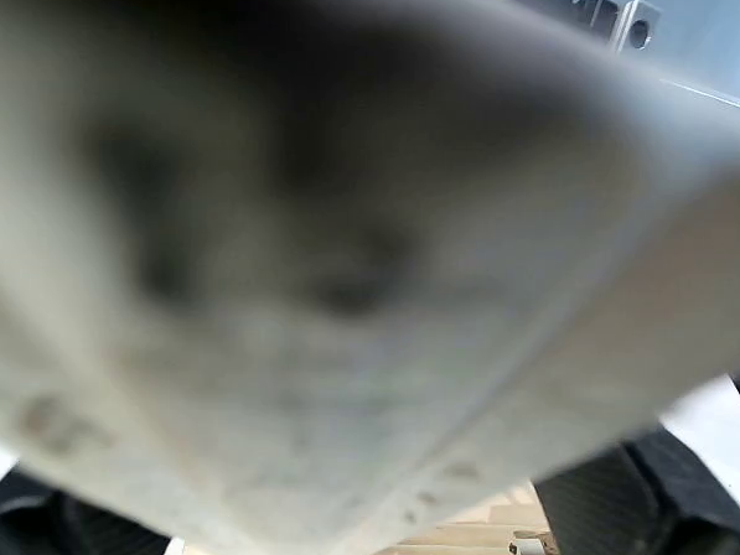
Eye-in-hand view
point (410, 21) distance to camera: 32 millimetres.
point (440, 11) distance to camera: 32 millimetres.
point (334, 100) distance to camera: 36 millimetres.
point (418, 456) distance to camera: 53 millimetres.
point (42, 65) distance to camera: 34 millimetres.
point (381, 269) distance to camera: 42 millimetres.
